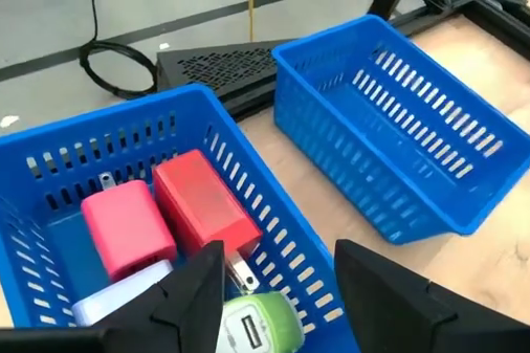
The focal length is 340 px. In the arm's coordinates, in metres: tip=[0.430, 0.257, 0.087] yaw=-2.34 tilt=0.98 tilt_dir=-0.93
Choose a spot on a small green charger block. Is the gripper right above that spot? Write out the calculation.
Small green charger block: at (261, 335)
Spot straight below the gripper: (250, 289)
Error right in the picture: about 0.005 m
Error up in the picture: about -0.018 m
Picture right, in the arm's axes = (cos(yaw), sin(yaw)) = (cos(-2.34), sin(-2.34)) = (-0.696, -0.718)
Picture up, in the arm's axes = (-sin(yaw), cos(yaw)) = (0.718, -0.696)
Move = error right * picture right + error up * picture up = 0.005 * (-0.696, -0.718) + (-0.018) * (0.718, -0.696) = (-0.016, 0.009) m
Target = tip + move = (0.430, 0.257) + (-0.016, 0.009) = (0.414, 0.266) m
Distance to move = sqrt((-0.016)^2 + 0.009^2) = 0.018 m
Lined up (within 0.02 m)? 0.018 < 0.02, so yes
